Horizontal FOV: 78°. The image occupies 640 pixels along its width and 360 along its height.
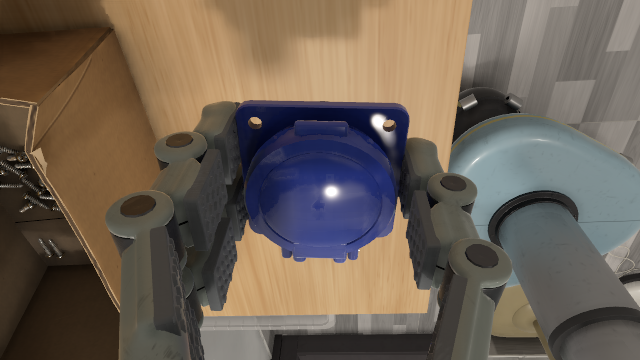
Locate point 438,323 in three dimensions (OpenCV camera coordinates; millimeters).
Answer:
(25, 31, 84)

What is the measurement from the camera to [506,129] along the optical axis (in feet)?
2.624

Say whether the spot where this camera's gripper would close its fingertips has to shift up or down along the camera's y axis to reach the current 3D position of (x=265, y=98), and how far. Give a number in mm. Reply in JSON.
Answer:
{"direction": "up", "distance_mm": 45}

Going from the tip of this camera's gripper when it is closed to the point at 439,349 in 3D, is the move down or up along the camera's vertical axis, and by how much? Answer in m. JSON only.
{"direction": "down", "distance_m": 0.038}

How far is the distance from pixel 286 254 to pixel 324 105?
0.190 feet

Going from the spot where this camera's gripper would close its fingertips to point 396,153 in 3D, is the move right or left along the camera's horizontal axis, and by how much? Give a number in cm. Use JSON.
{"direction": "right", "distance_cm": 2.6}

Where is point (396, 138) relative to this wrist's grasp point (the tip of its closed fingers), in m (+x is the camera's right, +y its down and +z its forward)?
(0.025, -0.009, -0.015)

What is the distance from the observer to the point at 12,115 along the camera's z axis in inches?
9.73

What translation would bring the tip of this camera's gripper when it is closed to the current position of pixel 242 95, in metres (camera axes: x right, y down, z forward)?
(-0.048, -0.047, 0.093)

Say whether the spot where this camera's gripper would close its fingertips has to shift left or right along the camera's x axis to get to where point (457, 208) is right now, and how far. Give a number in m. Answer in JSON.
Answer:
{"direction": "right", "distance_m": 0.039}

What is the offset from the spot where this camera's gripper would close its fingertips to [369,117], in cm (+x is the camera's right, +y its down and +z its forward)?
(1.5, -1.5, -1.9)

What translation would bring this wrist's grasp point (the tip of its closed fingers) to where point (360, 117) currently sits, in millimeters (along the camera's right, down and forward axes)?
(12, -16, -19)

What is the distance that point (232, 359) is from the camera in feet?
3.935

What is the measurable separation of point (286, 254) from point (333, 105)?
0.059m

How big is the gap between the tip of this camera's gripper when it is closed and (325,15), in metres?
0.105

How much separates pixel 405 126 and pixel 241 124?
5.4cm

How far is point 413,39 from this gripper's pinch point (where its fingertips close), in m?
0.113

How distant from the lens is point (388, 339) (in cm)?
160.8

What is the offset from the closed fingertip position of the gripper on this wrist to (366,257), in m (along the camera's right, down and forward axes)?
(0.037, 0.067, 0.172)

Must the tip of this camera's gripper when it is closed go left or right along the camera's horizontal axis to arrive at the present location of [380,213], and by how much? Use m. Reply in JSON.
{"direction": "right", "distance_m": 0.020}
